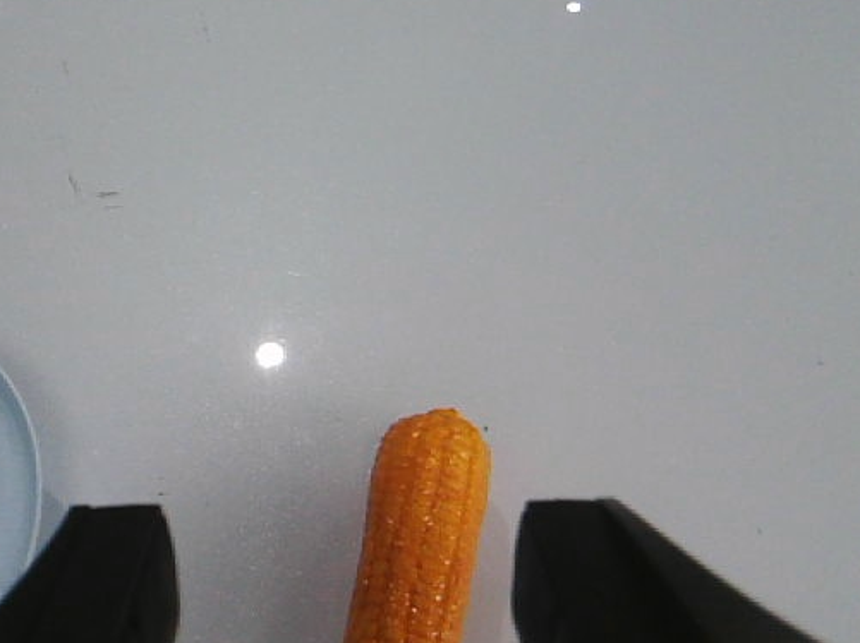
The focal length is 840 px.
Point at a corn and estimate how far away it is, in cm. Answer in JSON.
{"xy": [430, 474], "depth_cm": 30.4}
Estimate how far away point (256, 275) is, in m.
0.417
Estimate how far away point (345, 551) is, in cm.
34.1
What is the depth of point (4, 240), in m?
0.443
